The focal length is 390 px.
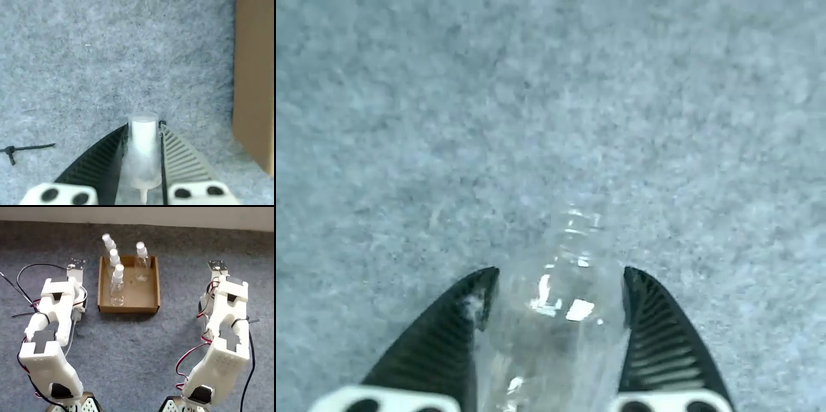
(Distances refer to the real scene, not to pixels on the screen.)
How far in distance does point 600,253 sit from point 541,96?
0.054 metres

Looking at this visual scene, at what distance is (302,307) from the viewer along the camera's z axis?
13.6 centimetres

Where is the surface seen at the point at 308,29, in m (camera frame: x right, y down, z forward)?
(-0.070, -0.049, 0.107)

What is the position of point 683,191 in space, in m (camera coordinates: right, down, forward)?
(0.039, -0.005, 0.123)

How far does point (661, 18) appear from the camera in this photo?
107mm

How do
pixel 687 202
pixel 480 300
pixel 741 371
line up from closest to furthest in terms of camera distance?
pixel 480 300 < pixel 687 202 < pixel 741 371

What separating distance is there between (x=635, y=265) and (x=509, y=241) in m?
0.043

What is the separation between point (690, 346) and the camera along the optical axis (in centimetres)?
8.9

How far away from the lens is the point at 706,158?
11.9cm

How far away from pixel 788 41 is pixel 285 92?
0.474 feet

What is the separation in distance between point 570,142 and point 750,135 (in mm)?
54

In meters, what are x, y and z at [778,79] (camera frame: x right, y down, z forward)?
(0.063, -0.037, 0.112)

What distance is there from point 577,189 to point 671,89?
0.132ft

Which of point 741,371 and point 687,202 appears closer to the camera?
point 687,202

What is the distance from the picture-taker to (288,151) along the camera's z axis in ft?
0.386

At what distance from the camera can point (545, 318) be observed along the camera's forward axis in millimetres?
131

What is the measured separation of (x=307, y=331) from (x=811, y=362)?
0.606ft

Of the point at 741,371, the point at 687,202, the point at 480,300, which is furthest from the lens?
the point at 741,371

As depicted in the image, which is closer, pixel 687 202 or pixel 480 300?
pixel 480 300

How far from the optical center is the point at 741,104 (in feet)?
0.375

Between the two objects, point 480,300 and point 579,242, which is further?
point 579,242

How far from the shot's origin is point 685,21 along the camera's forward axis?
0.107 m

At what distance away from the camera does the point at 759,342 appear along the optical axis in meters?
0.142
